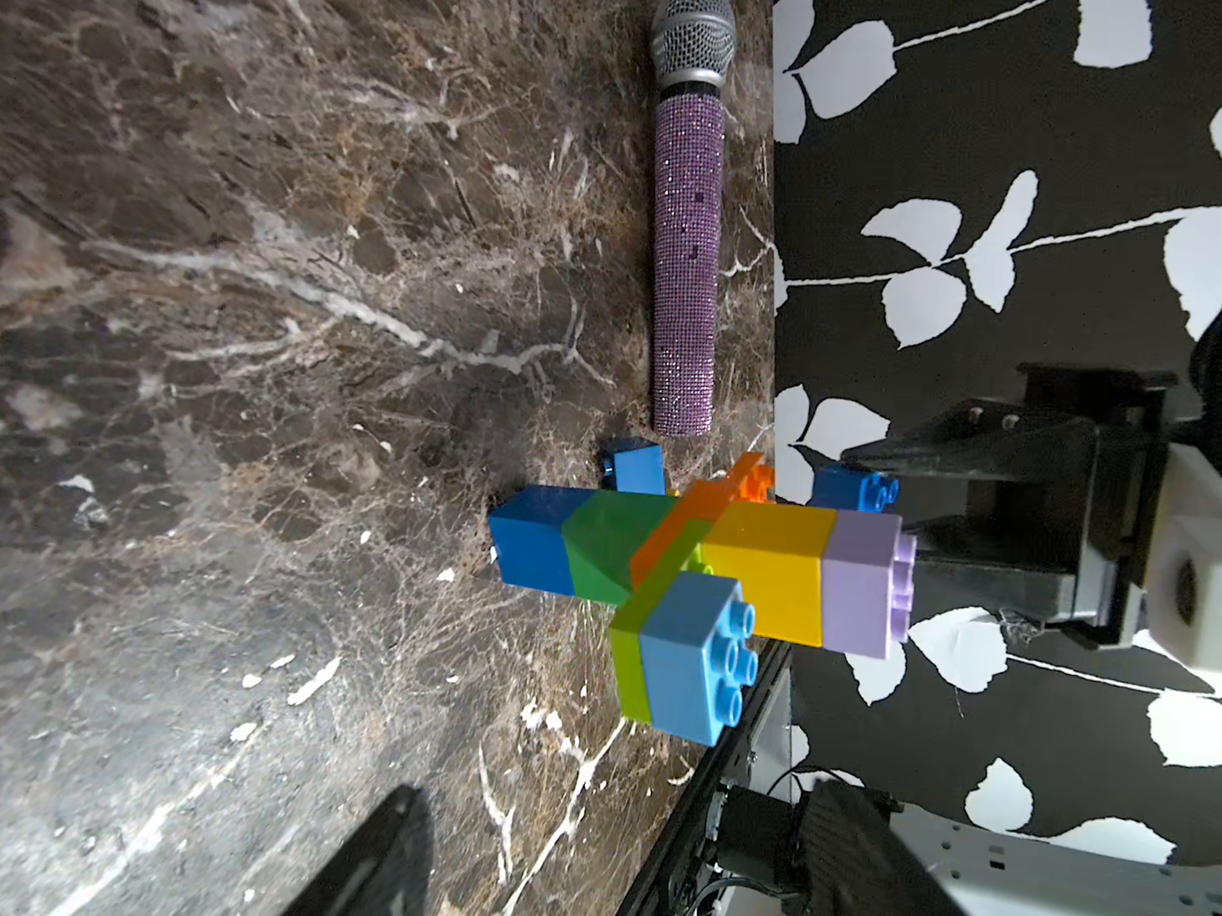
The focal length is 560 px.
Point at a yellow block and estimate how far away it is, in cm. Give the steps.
Pixel: (768, 540)
Endpoints: (757, 633), (772, 504)
Apparent span = √((772 − 757)² + (633 − 504)²) = 130 px
Real span ≈ 4.2 cm
Distance from the camera = focal length × real span ÷ apparent span = 560 × 4.2 ÷ 130 = 18.1 cm
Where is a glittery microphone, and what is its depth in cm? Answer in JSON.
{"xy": [678, 268], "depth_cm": 33.5}
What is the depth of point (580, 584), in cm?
22.7
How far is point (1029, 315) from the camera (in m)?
0.57
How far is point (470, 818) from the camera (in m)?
0.24
